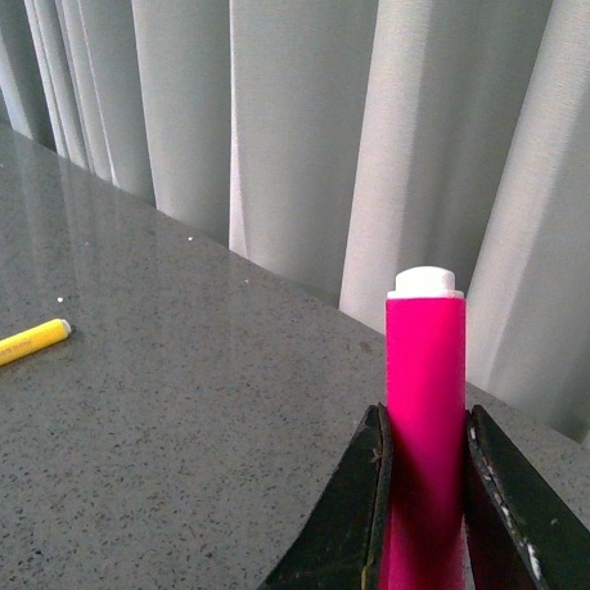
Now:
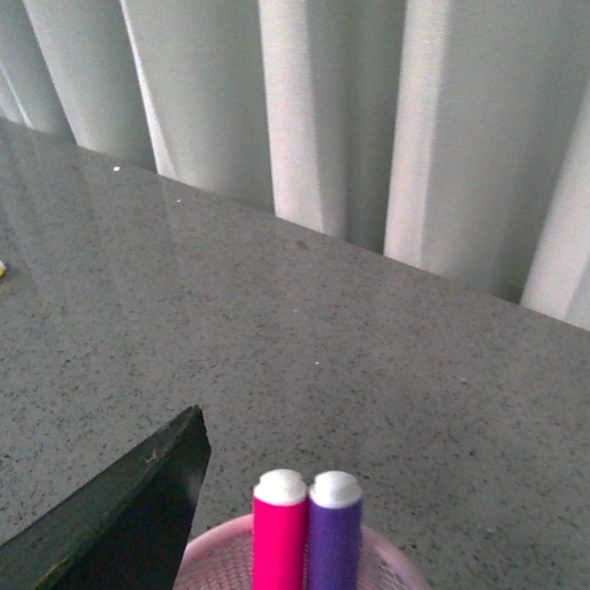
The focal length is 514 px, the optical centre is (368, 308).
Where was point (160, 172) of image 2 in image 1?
[231, 248]
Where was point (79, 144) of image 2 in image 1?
[158, 209]
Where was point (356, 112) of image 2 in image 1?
[441, 225]
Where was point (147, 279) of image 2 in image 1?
[207, 363]
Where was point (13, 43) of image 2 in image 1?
[119, 112]
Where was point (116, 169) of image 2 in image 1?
[190, 238]
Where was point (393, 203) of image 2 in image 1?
[468, 322]
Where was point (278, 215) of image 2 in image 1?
[343, 310]
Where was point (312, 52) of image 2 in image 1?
[411, 167]
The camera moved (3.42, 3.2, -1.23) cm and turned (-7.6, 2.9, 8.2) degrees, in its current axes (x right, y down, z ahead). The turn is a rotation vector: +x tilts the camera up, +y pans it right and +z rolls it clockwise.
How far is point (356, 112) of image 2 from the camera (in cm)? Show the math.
In image 1: (441, 225)
Lens distortion: small
Corrected for the turn = (441, 225) rotated by (7.6, -2.9, -8.2) degrees = (399, 146)
Disparity in x = 399 - 356 = 43 px
Pixels from centre = 399 - 368 = 31 px
Depth = (focal length · move right - pixels from centre · move ahead) / disparity = (514 · 3.42 - 31 · (-1.23)) / 43 = (1757.88 - (-38.13)) / 43 = 1796.01 / 43 = 41.8 cm
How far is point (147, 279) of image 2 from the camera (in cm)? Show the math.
In image 1: (207, 363)
Lens distortion: small
Corrected for the turn = (207, 363) rotated by (7.6, -2.9, -8.2) degrees = (184, 320)
Disparity in y = 320 - 279 = 41 px
Pixels from centre = 320 - 308 = 12 px
Depth = (focal length · move down - pixels from centre · move ahead) / disparity = (514 · 3.2 - 12 · (-1.23)) / 41 = (1644.8 - (-14.76)) / 41 = 1659.56 / 41 = 40.5 cm
